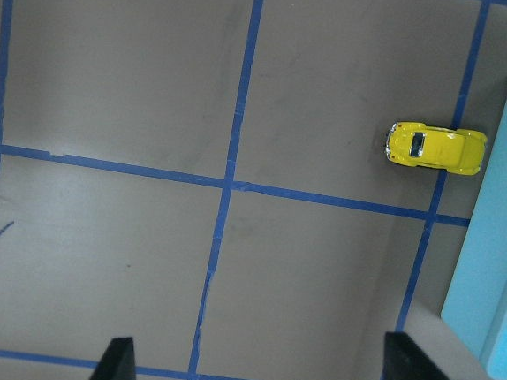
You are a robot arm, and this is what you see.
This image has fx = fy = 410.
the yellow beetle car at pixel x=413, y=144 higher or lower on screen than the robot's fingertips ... Higher.
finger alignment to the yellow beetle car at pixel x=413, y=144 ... Right by 18.3 centimetres; up by 8.6 centimetres.
